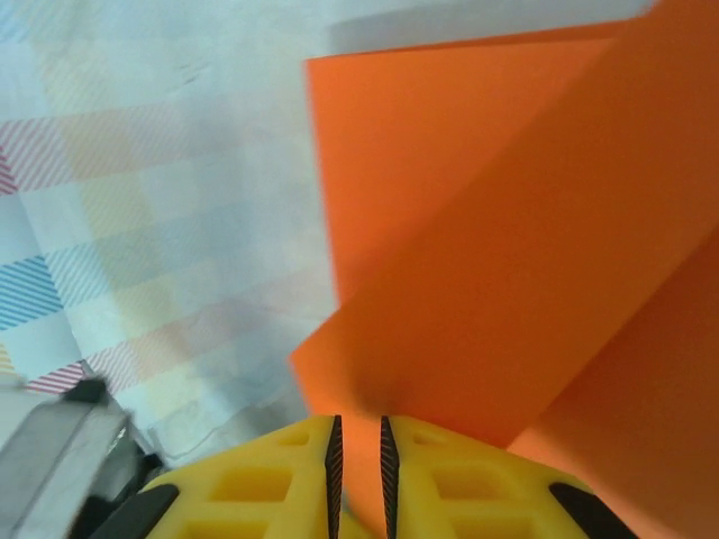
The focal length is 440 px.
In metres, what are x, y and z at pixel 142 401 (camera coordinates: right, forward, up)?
(-0.195, 0.404, -0.120)

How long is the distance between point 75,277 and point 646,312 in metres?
0.497

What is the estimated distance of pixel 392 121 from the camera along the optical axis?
84 millimetres

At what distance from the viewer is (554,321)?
6.7cm

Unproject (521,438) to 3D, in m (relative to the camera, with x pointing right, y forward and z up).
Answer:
(0.035, 0.093, -0.035)

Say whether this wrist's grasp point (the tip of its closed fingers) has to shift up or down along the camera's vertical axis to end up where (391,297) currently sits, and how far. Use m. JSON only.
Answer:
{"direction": "up", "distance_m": 0.030}

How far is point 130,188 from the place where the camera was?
22.4cm

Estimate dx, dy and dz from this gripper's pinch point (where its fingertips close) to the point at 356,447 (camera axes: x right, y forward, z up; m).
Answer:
(-0.001, 0.017, -0.009)

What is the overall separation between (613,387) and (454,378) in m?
0.027

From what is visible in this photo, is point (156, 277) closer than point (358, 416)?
No

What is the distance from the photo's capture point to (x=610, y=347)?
2.84 inches

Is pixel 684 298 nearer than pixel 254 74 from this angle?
Yes

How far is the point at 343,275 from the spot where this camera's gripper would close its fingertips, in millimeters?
39

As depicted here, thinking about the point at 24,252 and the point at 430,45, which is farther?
the point at 24,252

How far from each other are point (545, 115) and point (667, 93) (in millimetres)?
14

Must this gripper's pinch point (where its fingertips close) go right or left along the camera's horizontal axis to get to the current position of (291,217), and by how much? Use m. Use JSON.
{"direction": "left", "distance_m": 0.020}

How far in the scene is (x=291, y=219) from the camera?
0.130 metres

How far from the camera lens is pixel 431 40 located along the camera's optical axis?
7.9 centimetres

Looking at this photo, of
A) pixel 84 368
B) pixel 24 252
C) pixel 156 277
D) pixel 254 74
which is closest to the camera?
pixel 254 74

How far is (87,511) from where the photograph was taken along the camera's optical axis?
109mm

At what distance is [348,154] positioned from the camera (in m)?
0.096

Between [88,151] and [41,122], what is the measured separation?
10.3 cm

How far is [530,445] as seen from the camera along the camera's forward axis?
9.2cm

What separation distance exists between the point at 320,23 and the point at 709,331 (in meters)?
0.092

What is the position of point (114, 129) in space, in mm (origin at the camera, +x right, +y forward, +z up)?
(-117, 214, 69)

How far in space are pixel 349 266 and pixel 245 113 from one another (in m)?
0.058

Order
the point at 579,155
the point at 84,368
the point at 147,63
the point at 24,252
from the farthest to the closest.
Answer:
the point at 84,368
the point at 24,252
the point at 147,63
the point at 579,155
